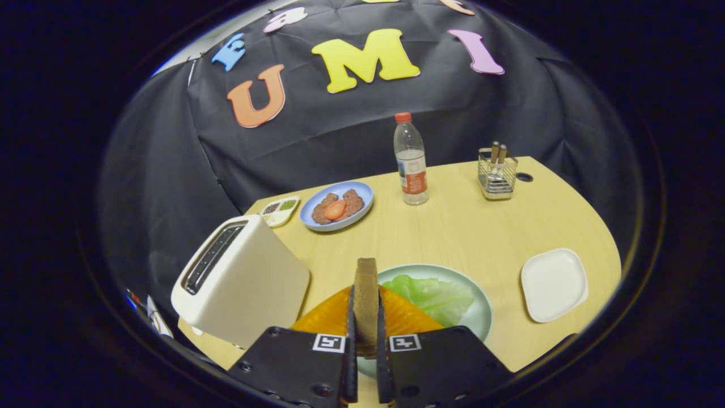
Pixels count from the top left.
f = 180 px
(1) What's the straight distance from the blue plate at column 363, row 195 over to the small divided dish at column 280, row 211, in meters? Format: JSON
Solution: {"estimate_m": 0.28}
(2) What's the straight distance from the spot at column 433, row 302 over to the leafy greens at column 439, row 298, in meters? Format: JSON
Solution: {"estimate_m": 0.01}
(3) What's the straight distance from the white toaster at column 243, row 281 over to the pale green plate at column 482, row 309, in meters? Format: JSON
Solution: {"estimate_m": 0.29}
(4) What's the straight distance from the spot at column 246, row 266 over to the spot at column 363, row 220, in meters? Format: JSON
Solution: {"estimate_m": 0.30}
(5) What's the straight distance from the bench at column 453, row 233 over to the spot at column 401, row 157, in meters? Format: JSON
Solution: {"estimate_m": 0.20}
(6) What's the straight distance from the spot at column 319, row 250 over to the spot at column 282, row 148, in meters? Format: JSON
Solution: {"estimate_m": 0.57}
